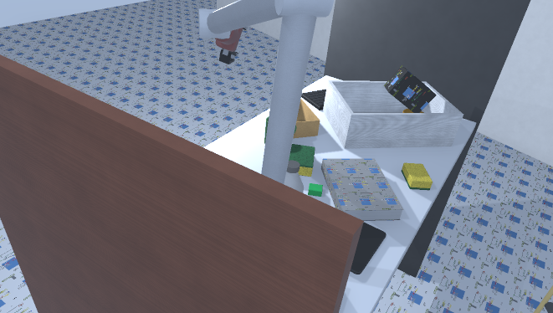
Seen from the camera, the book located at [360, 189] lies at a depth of 106 cm.
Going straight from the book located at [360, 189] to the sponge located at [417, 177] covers 19 cm.
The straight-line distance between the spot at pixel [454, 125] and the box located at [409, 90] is 19 cm.
